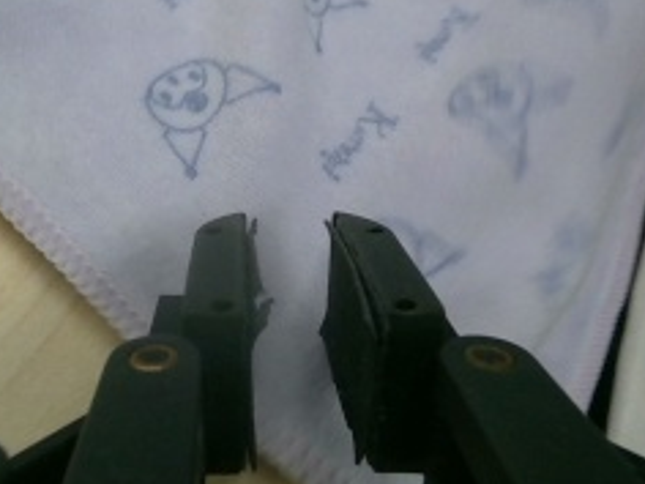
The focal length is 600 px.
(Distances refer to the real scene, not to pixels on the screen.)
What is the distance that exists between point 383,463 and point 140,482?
3.9cm

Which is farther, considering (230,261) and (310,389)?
(310,389)

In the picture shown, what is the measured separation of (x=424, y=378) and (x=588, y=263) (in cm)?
13.3

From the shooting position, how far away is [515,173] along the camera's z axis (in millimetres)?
188

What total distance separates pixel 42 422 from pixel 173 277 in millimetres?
44

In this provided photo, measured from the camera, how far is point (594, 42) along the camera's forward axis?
0.216 m

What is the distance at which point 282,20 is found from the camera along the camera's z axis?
0.162 meters

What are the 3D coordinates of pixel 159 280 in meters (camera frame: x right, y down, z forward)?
(-0.035, 0.008, 0.125)

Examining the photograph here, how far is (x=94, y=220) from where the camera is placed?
0.407 ft

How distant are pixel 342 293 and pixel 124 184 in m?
0.063

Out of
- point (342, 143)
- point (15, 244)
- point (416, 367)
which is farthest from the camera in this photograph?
point (342, 143)

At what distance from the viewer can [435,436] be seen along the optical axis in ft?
0.257

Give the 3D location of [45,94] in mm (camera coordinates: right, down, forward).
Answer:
(-65, -35, 130)

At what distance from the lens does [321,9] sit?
0.568ft

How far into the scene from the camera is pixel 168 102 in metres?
0.140

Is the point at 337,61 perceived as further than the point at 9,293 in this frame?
Yes

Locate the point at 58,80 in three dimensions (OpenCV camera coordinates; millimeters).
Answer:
(-63, -38, 133)

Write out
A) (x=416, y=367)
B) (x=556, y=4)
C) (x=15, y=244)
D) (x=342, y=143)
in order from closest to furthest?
(x=416, y=367) < (x=15, y=244) < (x=342, y=143) < (x=556, y=4)

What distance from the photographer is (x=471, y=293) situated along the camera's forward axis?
16.8cm

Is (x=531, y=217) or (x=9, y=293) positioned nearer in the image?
(x=9, y=293)

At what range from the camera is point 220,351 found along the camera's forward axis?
0.076m

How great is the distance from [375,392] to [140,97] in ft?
0.311

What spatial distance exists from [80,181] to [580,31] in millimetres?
176
